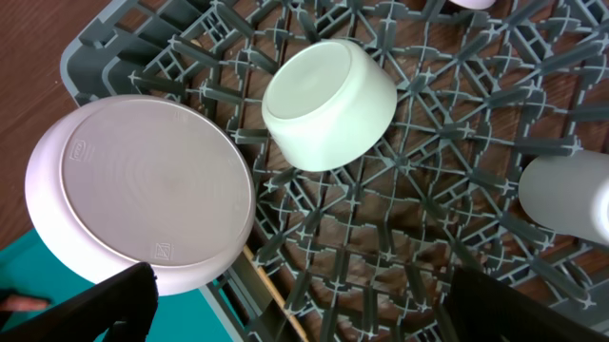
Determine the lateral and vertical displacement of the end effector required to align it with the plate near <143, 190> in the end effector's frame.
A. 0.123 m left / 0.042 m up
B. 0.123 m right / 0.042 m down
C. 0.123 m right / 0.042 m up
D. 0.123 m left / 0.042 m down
D.
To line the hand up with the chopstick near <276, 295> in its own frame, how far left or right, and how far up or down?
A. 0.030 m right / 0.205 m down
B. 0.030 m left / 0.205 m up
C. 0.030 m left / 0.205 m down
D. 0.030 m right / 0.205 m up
C.
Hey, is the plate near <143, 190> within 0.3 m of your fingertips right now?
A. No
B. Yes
B.
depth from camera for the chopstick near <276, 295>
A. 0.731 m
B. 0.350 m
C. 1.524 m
B.
